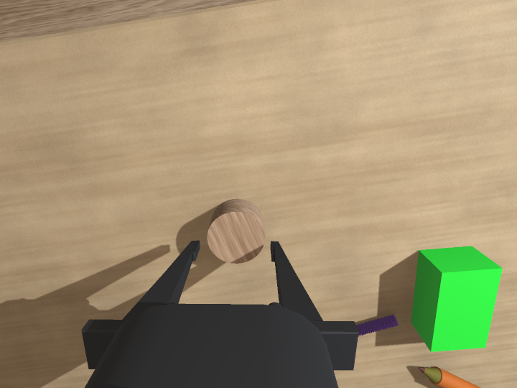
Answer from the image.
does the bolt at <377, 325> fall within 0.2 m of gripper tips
Yes.

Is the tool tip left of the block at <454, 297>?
Yes.

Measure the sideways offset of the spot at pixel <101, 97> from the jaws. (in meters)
0.070 m left, approximately.

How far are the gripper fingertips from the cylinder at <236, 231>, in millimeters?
Looks like 8 mm.

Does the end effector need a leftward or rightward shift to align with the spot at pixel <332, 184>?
Right, that's it.

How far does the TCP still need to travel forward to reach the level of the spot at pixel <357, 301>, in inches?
0.9 in forward.

